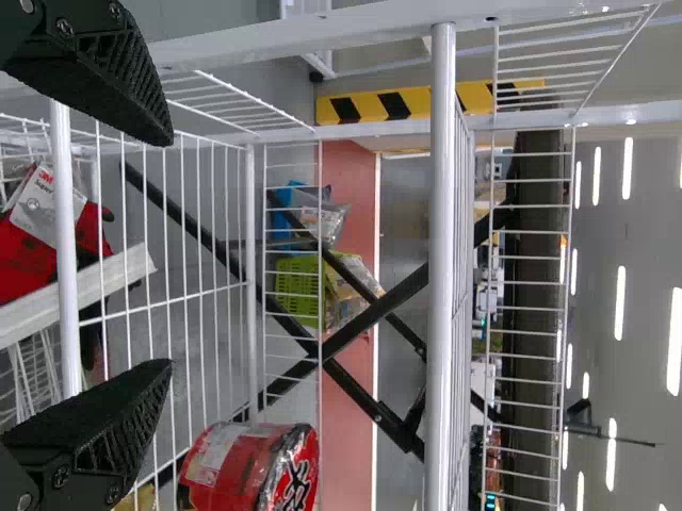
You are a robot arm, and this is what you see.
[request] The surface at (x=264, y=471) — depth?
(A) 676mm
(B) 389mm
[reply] (B)
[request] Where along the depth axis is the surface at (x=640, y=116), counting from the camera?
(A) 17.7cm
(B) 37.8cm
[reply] (B)
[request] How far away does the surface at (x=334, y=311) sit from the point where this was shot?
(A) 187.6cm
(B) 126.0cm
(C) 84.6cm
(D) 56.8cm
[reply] (B)
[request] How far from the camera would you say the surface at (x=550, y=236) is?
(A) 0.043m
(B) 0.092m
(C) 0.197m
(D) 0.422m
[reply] (D)
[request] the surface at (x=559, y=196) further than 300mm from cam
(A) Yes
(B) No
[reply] (A)
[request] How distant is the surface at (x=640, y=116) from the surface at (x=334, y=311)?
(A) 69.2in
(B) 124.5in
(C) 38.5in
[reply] (C)
